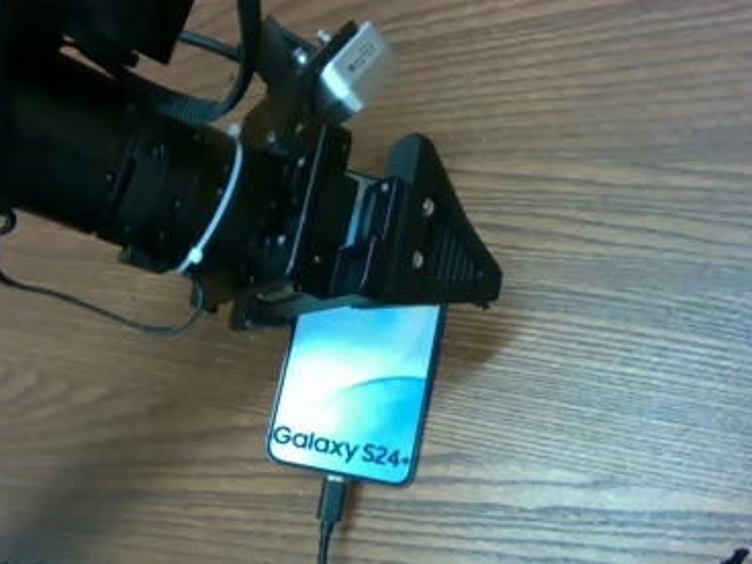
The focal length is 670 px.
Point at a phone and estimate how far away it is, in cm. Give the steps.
Position in the image: (364, 352)
Edges: (284, 371), (429, 399)
Size in pixels = √((429 − 284)² + (399 − 371)²) = 148 px
Actual size ≈ 7.8 cm
Depth = focal length × actual size / size in pixels = 670 × 7.8 / 148 = 35.3 cm
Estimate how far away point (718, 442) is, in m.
0.299
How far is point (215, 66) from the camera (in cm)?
46.0
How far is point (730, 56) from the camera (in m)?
0.339
